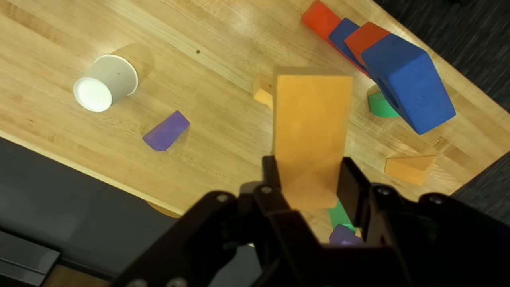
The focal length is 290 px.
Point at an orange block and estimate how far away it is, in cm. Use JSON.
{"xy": [313, 136], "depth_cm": 15.8}
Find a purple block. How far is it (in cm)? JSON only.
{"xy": [166, 131], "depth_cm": 56.3}
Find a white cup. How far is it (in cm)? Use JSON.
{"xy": [117, 77], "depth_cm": 47.6}
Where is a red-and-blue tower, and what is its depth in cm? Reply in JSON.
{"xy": [398, 67], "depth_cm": 24.8}
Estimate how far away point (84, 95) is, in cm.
45.8
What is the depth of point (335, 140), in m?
0.160
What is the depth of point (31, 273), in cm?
195.2
